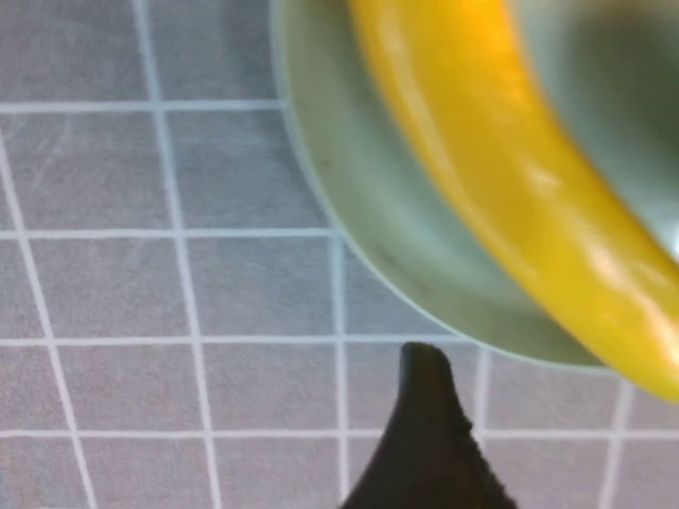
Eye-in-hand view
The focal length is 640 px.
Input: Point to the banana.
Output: (509, 180)
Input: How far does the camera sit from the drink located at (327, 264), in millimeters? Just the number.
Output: can't see any drink
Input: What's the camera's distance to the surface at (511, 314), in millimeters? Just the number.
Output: 187
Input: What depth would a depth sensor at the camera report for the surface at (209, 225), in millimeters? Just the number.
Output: 198
